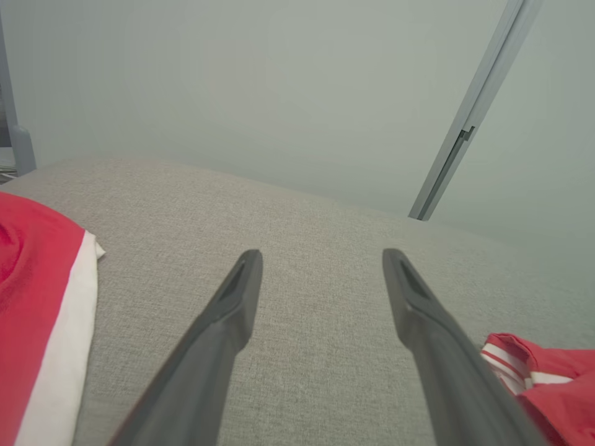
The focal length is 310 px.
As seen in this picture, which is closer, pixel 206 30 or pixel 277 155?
pixel 206 30

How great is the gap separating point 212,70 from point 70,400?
63.9cm

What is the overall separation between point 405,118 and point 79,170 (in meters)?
0.616

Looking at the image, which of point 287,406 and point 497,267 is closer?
point 287,406

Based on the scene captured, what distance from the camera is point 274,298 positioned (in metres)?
0.254

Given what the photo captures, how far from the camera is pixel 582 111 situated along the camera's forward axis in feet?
2.105

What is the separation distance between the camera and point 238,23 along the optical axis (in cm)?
60.4

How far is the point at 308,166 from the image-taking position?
74.9 centimetres

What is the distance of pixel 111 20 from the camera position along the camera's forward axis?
61.3cm

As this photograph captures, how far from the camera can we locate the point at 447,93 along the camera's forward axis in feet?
2.133

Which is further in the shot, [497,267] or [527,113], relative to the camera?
[527,113]

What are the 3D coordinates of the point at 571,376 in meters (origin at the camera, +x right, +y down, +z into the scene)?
(0.217, 0.123, 0.218)

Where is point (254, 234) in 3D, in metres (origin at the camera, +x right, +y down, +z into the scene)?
(-0.045, 0.013, 0.328)

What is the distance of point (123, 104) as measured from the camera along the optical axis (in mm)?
698

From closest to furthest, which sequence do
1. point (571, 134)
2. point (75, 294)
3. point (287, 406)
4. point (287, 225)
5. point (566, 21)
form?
point (287, 406) < point (75, 294) < point (287, 225) < point (566, 21) < point (571, 134)

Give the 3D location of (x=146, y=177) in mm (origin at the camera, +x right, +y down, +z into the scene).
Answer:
(-193, -58, 409)

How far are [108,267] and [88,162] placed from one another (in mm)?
245

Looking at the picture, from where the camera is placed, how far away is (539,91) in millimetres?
635

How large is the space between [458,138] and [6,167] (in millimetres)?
1438

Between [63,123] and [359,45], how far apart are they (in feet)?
2.270

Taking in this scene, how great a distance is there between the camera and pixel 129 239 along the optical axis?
28.5 centimetres

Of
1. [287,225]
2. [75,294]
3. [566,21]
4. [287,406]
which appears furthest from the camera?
[566,21]

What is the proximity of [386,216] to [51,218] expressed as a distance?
0.389 metres
